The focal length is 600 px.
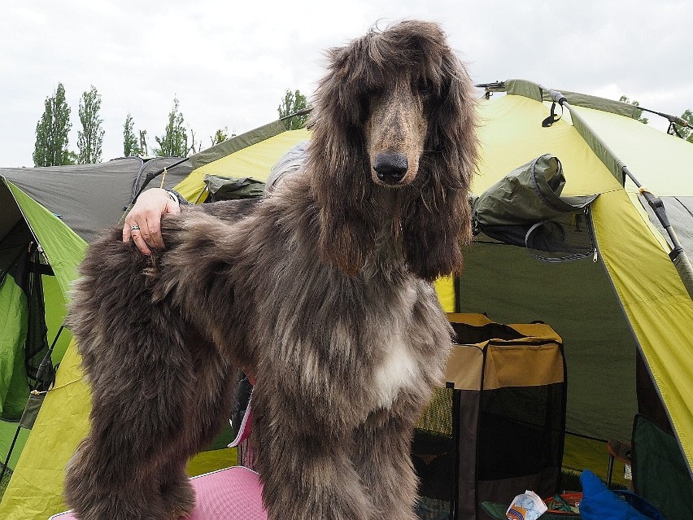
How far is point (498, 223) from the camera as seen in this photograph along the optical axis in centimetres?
218

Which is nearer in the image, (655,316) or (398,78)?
(398,78)

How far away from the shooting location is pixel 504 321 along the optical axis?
380cm

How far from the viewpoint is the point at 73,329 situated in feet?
5.47

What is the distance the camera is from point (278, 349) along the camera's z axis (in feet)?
4.15

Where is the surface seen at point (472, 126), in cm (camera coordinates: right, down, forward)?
(24, -26, 116)

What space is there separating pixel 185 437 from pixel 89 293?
1.61ft

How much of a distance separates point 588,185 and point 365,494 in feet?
4.60

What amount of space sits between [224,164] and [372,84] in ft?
7.31

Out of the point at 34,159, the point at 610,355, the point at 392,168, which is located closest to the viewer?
the point at 392,168

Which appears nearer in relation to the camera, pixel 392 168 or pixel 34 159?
pixel 392 168

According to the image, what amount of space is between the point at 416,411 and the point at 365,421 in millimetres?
137

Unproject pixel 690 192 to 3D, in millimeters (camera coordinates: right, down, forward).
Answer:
(1151, -226, 2014)

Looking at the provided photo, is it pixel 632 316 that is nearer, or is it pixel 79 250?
pixel 632 316

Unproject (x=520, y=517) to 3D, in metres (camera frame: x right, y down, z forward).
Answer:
(0.66, 0.98, 2.30)

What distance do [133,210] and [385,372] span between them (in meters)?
0.83

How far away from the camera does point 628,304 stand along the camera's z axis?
181 centimetres

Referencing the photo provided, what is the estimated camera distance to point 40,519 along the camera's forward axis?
2525 mm

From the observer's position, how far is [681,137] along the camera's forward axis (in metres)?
3.04

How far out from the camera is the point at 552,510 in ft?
7.84

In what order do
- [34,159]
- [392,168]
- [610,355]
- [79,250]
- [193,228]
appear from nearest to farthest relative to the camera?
[392,168] → [193,228] → [79,250] → [610,355] → [34,159]

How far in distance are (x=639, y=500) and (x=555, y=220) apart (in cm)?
110

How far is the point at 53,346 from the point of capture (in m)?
2.63
